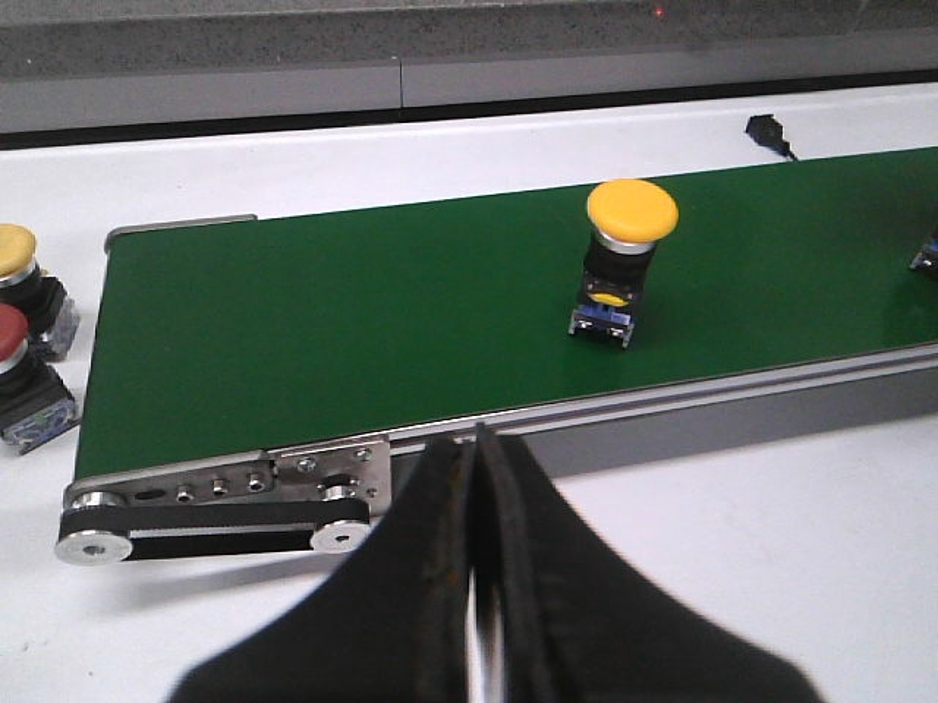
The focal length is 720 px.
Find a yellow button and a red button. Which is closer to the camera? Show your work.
Yellow button: pixel (633, 211), depth ≈ 29.9 cm
Red button: pixel (15, 325), depth ≈ 33.7 cm
Compare the depths: 29.9 < 33.7
Closer to the camera: yellow button
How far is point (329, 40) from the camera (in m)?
0.518
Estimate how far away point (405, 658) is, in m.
0.060
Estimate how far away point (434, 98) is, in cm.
58.0
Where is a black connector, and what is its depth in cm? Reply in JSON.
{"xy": [764, 128], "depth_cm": 57.7}
